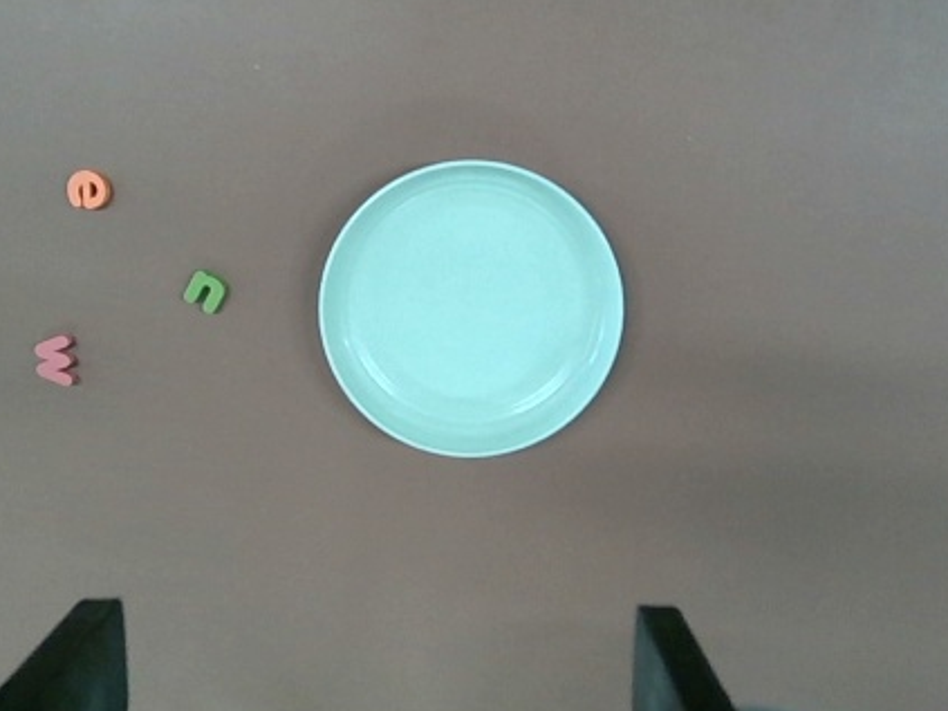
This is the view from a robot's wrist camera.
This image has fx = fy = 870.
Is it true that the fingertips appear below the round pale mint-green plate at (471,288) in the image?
Yes
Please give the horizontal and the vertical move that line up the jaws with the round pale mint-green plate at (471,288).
Right: 3.3 cm, up: 2.5 cm
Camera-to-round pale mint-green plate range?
Approximately 58.0 cm
